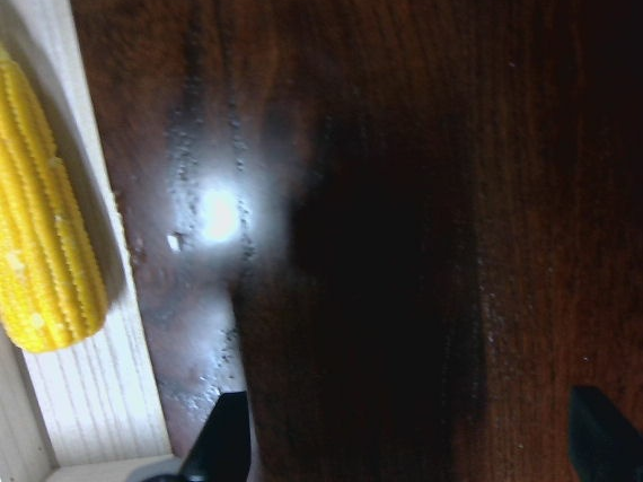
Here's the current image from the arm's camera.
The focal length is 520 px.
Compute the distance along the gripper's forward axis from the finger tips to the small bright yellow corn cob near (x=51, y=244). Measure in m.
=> around 0.107 m
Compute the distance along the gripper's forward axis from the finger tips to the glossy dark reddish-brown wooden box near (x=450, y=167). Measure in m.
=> around 0.063 m
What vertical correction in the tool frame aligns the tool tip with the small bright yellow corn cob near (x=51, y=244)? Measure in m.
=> up: 0.030 m
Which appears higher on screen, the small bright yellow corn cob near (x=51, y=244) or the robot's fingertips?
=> the small bright yellow corn cob near (x=51, y=244)
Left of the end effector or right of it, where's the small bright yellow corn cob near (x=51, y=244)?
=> left
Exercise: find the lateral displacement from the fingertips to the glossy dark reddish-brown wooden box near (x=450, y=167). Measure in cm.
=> right: 2.3 cm
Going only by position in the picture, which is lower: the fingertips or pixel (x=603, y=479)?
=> pixel (x=603, y=479)
